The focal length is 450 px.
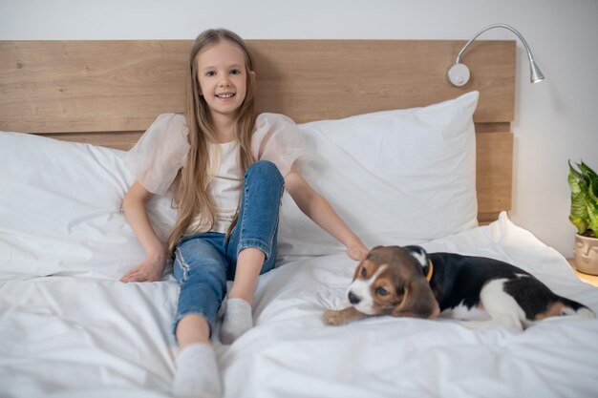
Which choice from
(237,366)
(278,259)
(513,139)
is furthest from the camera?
(513,139)

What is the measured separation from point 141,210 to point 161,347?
511mm

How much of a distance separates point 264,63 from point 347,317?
953mm

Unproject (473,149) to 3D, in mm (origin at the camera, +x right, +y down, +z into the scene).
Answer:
(575, -164, 1473)

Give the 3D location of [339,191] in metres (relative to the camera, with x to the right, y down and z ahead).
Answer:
(0.12, -0.02, 1.37)

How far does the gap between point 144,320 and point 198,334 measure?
0.52 feet

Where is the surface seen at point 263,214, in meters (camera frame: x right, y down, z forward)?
(-0.08, 0.04, 1.06)

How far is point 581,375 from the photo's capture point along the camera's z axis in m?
0.67

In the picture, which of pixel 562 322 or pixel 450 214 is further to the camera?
pixel 450 214

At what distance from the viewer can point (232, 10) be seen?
4.86 feet

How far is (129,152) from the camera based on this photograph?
127 centimetres

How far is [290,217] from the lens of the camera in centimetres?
135

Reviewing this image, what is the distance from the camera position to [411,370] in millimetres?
682

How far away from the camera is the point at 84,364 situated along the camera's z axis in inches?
28.3

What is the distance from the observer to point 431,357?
2.32 feet

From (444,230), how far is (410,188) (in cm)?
18

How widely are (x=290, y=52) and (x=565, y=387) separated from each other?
1.22 m

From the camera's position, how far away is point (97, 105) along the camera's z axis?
1429mm

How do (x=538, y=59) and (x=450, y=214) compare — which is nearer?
(x=450, y=214)

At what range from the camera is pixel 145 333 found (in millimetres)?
840

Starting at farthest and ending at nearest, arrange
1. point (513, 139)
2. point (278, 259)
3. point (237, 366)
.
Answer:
point (513, 139) → point (278, 259) → point (237, 366)

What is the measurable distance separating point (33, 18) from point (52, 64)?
160 mm

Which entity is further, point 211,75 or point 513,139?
point 513,139
